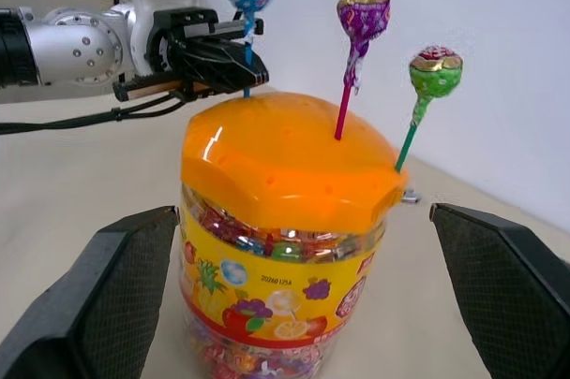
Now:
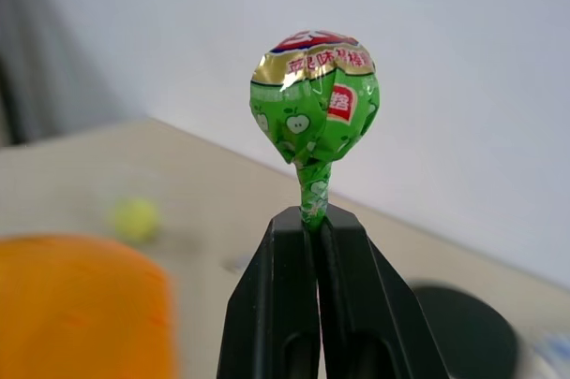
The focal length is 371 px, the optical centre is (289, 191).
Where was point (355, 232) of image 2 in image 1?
on the gripper
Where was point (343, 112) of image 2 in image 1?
moved
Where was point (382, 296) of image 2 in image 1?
on the gripper
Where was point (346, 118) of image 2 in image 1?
moved
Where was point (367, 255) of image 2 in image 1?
on the gripper
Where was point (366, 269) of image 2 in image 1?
on the gripper
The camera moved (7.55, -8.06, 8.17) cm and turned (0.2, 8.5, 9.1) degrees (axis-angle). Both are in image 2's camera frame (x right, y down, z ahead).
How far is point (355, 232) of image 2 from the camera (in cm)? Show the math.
In image 1: it moves with the camera, so can't triangulate
Estimated depth ≈ 7.8 cm
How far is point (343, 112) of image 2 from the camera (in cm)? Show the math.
In image 1: it moved, so can't triangulate
Estimated depth ≈ 7.8 cm
